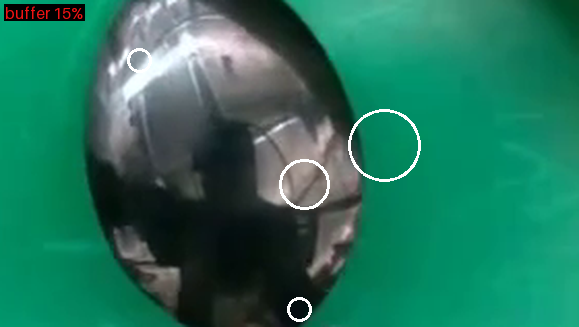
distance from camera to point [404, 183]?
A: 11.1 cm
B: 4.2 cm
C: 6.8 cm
A: 11.1 cm
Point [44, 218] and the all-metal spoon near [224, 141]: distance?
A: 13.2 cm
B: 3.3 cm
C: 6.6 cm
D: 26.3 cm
B: 3.3 cm
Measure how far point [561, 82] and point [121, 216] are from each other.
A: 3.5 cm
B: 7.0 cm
B: 7.0 cm
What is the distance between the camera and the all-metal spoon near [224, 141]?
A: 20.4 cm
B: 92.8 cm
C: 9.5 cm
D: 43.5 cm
C: 9.5 cm
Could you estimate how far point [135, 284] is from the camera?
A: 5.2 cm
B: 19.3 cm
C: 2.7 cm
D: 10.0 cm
D: 10.0 cm
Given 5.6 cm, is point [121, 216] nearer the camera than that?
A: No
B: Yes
A: No
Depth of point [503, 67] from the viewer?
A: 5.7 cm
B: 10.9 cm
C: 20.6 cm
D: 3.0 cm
B: 10.9 cm
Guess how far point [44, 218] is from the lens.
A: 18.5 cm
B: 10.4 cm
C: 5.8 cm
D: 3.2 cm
B: 10.4 cm
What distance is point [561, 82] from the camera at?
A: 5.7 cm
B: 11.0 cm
B: 11.0 cm
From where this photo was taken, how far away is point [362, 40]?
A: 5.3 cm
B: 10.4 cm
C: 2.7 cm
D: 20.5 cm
B: 10.4 cm
